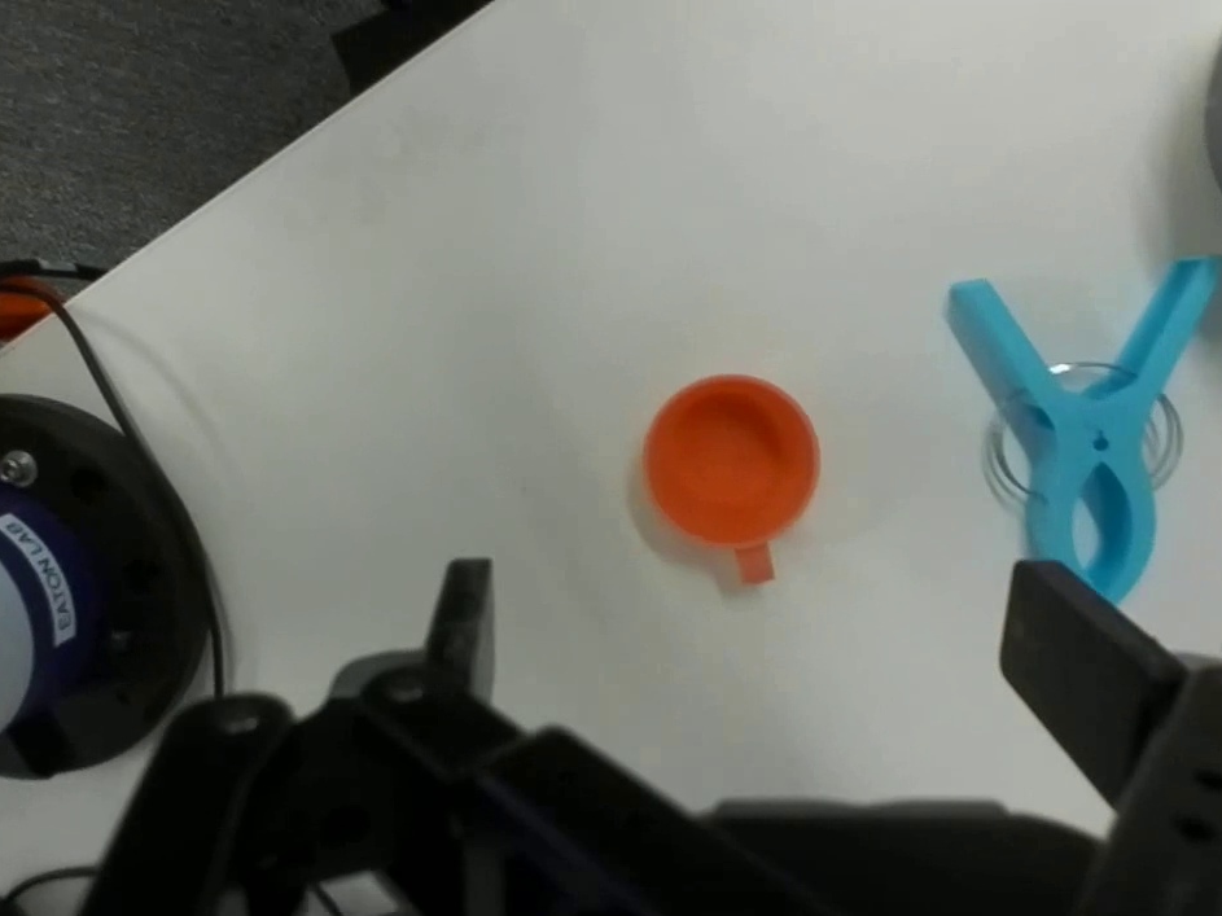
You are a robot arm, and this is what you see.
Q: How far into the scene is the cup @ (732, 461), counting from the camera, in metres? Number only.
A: 0.344
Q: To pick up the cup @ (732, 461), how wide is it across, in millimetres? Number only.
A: 61
